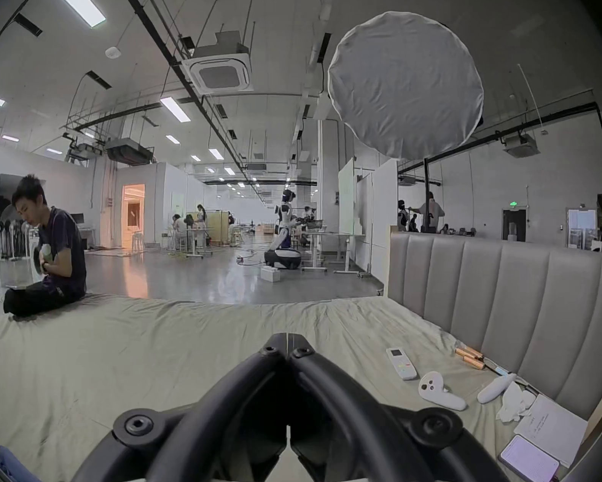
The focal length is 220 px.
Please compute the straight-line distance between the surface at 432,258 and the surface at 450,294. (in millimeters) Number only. 164
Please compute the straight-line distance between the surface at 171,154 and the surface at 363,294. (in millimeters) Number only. 7734
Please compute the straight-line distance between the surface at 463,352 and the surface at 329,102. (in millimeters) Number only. 4625
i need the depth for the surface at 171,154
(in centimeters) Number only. 651.3
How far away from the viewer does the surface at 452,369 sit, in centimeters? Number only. 43.2
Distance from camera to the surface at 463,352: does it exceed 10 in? Yes
